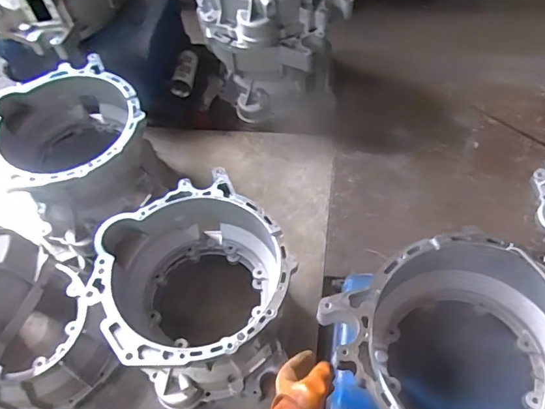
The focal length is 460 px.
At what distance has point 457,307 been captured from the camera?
0.744 metres

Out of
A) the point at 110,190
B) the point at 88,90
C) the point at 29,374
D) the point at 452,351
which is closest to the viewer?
the point at 452,351

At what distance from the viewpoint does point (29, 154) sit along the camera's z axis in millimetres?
1120

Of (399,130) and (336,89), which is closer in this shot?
(399,130)

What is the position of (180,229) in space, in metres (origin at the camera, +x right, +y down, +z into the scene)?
(-0.183, 0.054, 0.913)

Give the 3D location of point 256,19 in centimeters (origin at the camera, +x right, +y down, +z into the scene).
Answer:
(-3.6, -40.7, 109.0)

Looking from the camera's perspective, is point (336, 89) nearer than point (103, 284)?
No

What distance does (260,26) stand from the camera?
1.094 m

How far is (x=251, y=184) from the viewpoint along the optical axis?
120.8cm

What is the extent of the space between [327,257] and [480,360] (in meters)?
0.442

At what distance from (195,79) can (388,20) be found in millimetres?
1494

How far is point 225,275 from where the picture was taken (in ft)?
3.293

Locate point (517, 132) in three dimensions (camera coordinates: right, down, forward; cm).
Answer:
(65.6, -18.5, 125.9)

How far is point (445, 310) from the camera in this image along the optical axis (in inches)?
29.39

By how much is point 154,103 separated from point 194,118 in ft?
0.397

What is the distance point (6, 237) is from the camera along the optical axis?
89.4 centimetres

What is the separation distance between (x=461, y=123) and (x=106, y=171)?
0.920 m

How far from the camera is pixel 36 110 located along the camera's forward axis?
1.098 meters

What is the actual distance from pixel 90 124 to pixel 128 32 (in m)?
0.272

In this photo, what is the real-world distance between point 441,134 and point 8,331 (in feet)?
3.626

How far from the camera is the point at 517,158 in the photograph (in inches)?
47.05

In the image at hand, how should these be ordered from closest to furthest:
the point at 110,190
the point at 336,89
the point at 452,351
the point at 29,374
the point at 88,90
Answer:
the point at 452,351
the point at 29,374
the point at 110,190
the point at 88,90
the point at 336,89

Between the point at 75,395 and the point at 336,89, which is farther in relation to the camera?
the point at 336,89
